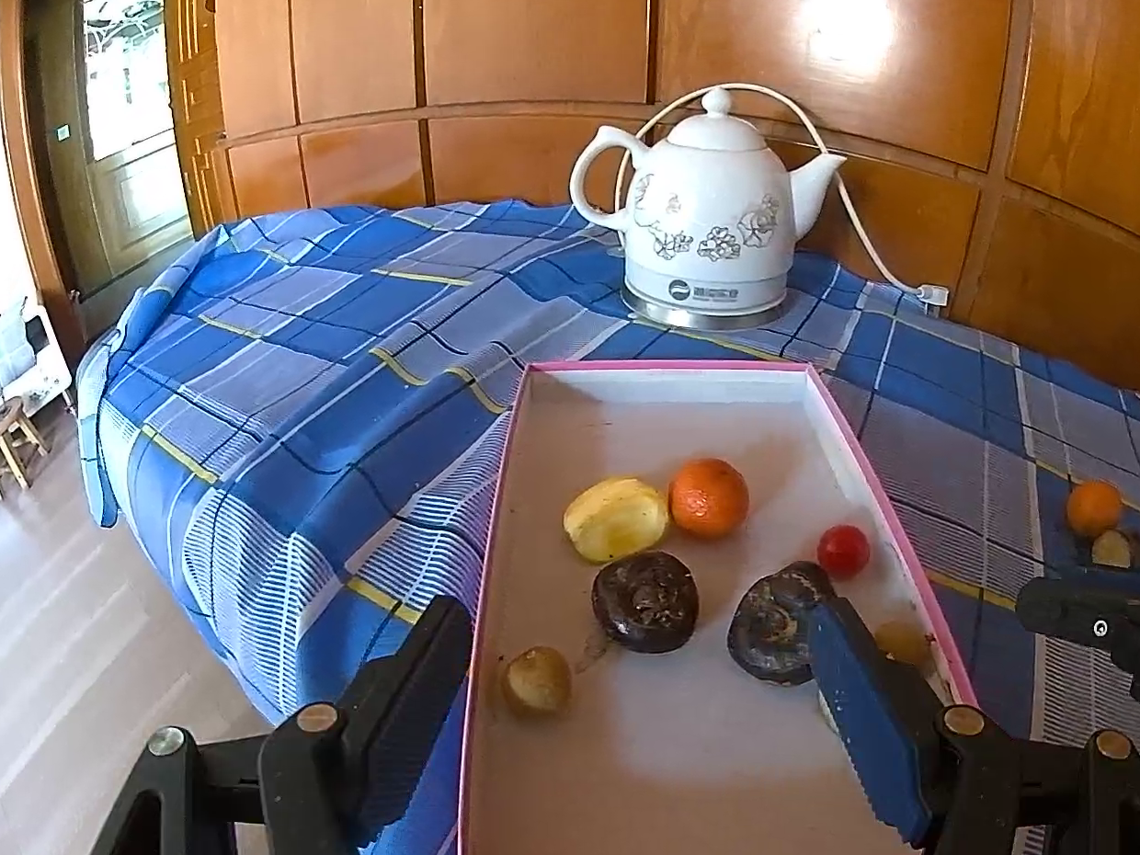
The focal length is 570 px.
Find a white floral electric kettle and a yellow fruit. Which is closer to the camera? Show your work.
White floral electric kettle: pixel (704, 233), depth: about 41.2 cm
Yellow fruit: pixel (615, 518), depth: about 26.2 cm
Depths: 26.2 < 41.2
Closer to the camera: yellow fruit
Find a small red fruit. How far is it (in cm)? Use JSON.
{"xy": [844, 551], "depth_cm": 24.9}
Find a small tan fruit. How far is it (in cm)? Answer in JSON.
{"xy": [535, 680], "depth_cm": 19.1}
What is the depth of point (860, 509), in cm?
28.4
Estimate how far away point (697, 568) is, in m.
0.264
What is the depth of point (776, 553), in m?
0.271
